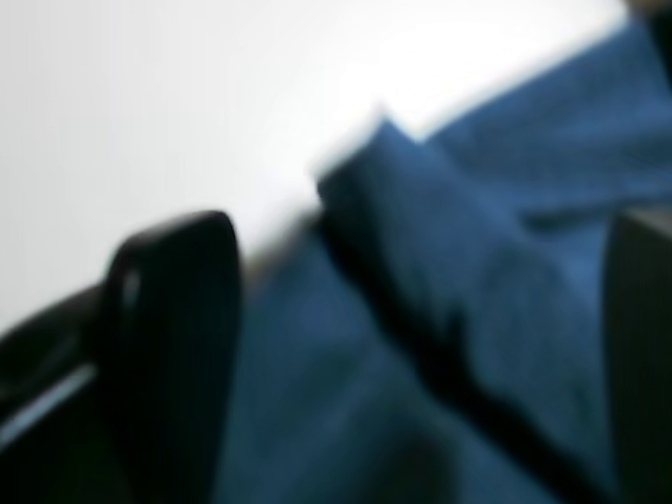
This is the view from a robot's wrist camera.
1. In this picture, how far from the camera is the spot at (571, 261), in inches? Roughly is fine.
7 inches
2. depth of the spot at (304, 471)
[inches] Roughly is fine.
6 inches
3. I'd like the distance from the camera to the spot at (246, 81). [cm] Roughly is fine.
18 centimetres
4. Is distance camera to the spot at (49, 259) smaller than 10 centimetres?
No
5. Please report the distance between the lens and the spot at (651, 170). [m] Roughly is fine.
0.20 metres
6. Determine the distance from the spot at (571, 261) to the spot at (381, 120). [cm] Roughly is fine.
6 centimetres
